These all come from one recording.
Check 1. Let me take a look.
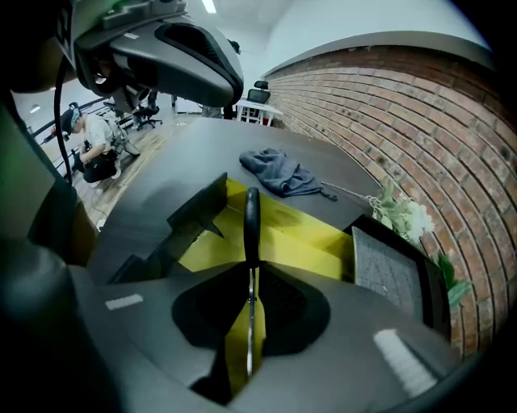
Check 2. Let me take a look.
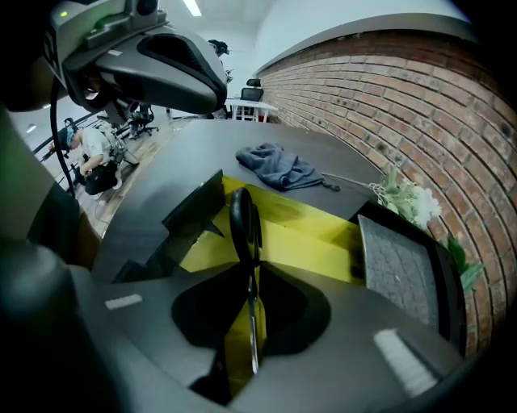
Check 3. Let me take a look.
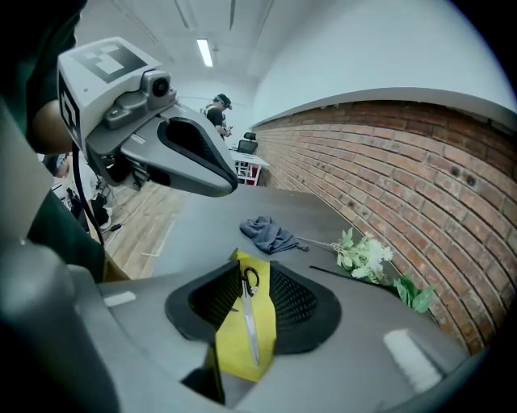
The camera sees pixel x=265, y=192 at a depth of 69.5 centimetres.
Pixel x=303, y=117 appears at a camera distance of 107.7 centimetres.
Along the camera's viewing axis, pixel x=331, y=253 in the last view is 35.8 centimetres out.
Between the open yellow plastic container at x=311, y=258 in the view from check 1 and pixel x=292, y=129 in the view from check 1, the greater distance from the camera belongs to pixel x=292, y=129 in the view from check 1.
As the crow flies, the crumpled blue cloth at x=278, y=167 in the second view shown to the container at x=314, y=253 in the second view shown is 15.6 centimetres.
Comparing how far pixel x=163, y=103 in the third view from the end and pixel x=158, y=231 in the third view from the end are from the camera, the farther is pixel x=163, y=103 in the third view from the end.
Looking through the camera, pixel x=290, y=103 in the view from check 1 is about 126.8 centimetres away.
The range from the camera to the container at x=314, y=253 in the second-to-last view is 13.0 centimetres.
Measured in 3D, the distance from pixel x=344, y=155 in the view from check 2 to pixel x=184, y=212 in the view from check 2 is 54.4 centimetres.
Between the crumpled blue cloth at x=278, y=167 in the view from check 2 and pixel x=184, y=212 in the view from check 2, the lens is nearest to pixel x=184, y=212 in the view from check 2.
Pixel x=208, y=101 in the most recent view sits 311.8 centimetres from the camera.
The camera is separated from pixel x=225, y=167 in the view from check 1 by 23.9 centimetres.
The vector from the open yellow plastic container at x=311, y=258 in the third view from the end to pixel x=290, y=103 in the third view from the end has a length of 177.9 centimetres.
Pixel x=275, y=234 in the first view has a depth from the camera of 15.2 centimetres.
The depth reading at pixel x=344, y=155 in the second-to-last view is 40.4 centimetres.
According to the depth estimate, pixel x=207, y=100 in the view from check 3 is 309.6 centimetres from the camera.
